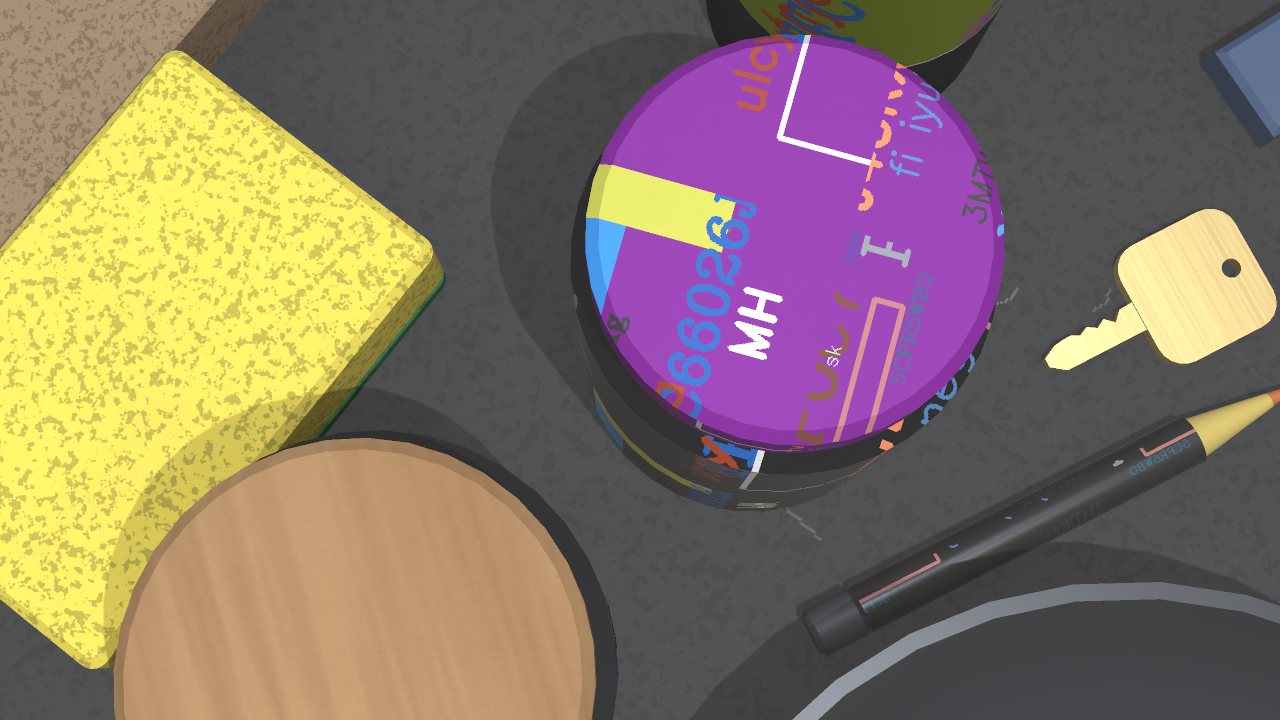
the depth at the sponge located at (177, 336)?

36.2 centimetres.

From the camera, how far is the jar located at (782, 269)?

28.3 centimetres.

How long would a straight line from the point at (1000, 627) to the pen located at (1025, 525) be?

4.2 centimetres.

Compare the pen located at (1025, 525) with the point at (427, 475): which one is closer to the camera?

The point at (427, 475).

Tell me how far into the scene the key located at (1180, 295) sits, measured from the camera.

39.2 centimetres.

